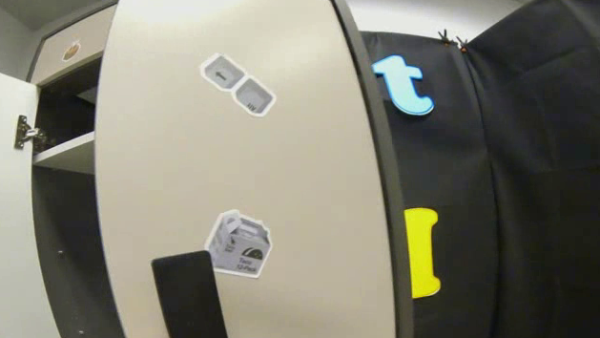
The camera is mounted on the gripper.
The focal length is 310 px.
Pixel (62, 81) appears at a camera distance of 15 in.
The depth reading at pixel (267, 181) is 10 in.
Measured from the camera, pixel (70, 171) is 18 in away.
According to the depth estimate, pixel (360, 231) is 11 in from the camera.
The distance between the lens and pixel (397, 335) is 11 in.
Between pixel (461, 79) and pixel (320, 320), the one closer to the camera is pixel (320, 320).
